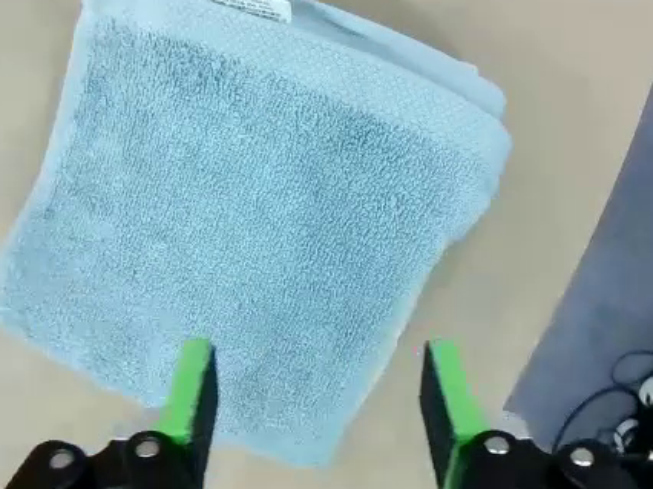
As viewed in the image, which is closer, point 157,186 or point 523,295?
point 157,186

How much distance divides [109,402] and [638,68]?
335 mm

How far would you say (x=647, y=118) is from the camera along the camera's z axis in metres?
1.100

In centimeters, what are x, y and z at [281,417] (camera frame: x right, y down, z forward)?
(-1.8, 7.1, 22.1)

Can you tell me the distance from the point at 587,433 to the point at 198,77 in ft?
5.112

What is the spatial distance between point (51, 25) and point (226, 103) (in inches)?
4.37

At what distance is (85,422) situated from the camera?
0.299m

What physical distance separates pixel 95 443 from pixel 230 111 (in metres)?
0.228

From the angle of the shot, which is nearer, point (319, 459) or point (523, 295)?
point (319, 459)

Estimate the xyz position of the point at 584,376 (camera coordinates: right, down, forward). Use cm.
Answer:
(67.7, 35.4, 133.1)

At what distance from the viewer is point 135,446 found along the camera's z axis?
0.321 feet

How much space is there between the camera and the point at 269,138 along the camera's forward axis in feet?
0.652

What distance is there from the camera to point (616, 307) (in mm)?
1260

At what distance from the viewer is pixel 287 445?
0.225 meters

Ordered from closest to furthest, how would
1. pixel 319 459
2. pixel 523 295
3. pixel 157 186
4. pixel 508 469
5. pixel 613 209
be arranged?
pixel 508 469 < pixel 157 186 < pixel 319 459 < pixel 523 295 < pixel 613 209

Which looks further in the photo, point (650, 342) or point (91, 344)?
point (650, 342)

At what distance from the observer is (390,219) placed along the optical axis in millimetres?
197

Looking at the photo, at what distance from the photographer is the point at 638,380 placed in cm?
134.1

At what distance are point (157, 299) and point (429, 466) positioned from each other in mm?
193

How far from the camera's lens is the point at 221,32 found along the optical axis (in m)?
0.187

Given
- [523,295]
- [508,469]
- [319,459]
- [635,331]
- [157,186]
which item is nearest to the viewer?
[508,469]

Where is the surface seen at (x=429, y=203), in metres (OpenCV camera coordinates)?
(0.036, -0.014, 0.193)

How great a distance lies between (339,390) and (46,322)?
0.423ft
